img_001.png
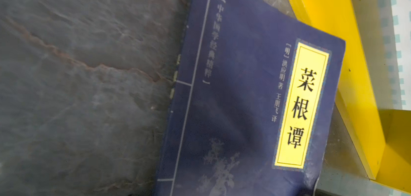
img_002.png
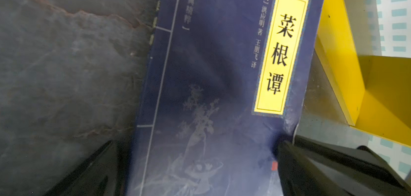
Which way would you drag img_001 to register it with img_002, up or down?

up

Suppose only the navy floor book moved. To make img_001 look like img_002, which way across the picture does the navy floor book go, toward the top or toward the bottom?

toward the top

